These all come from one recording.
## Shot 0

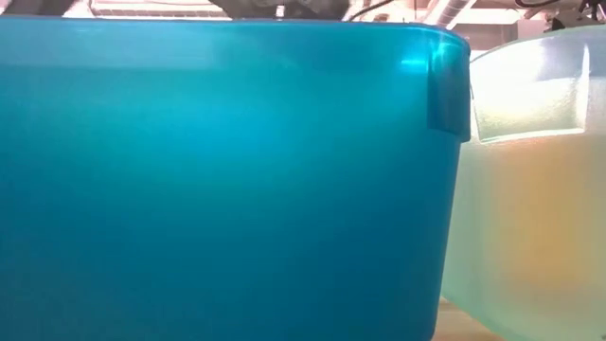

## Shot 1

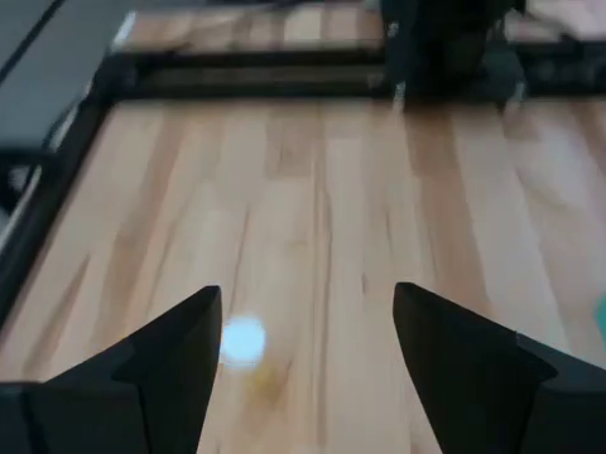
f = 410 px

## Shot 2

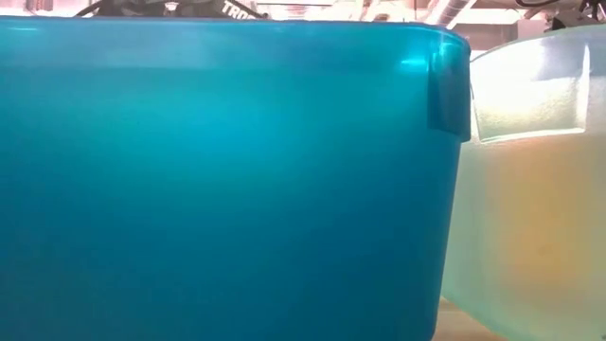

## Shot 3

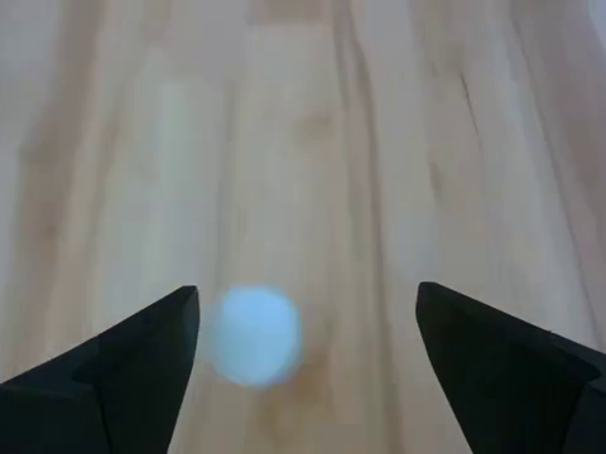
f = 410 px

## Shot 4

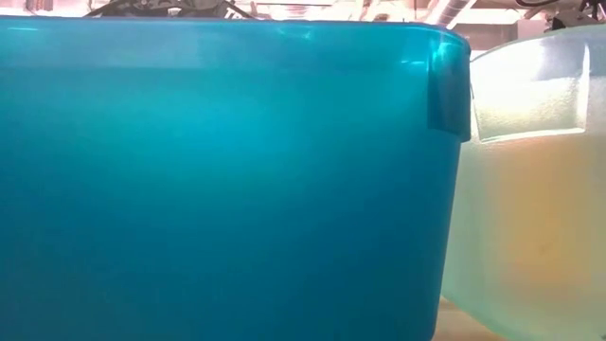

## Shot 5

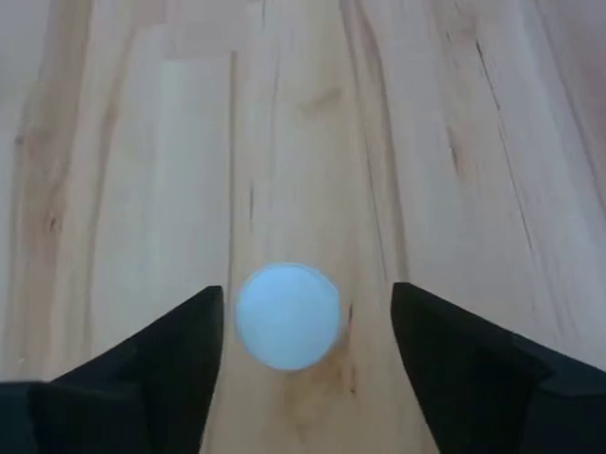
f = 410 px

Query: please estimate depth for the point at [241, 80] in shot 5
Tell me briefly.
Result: Estimated at 19.8 centimeters.
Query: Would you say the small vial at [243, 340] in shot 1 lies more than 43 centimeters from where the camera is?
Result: no
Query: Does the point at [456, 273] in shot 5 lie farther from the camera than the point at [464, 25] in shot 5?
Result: no
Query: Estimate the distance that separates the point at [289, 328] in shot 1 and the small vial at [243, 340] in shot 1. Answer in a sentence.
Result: That's roughly 3.4 centimeters.
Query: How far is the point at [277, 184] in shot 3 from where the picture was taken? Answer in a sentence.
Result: I'd estimate 19.3 centimeters.
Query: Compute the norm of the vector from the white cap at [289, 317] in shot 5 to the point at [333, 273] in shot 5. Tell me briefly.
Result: Roughly 6.8 centimeters.
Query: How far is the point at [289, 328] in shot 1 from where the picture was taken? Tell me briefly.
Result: Roughly 28.7 centimeters.
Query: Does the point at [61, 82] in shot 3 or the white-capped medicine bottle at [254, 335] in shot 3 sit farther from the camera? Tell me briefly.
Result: Looks like the point at [61, 82] in shot 3.
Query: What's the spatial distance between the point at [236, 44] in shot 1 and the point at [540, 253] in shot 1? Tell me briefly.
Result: Best guess: 39.6 centimeters.
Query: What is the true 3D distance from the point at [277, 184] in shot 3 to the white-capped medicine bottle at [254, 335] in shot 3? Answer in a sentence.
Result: I get 9.7 centimeters.
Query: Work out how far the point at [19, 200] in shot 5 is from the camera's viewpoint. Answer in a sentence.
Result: That's 18.1 centimeters.
